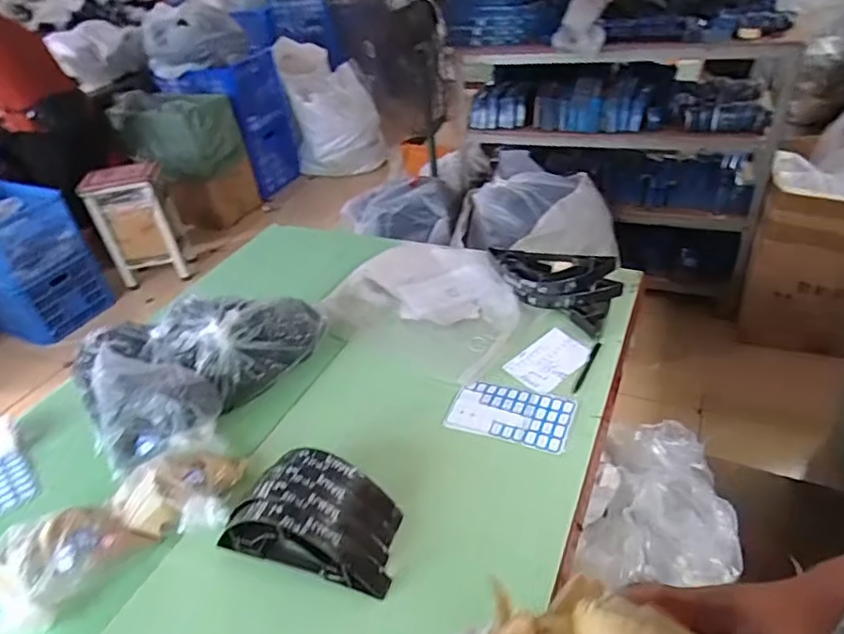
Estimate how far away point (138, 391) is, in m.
0.951
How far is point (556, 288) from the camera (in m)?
1.130
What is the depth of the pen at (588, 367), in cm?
104.9
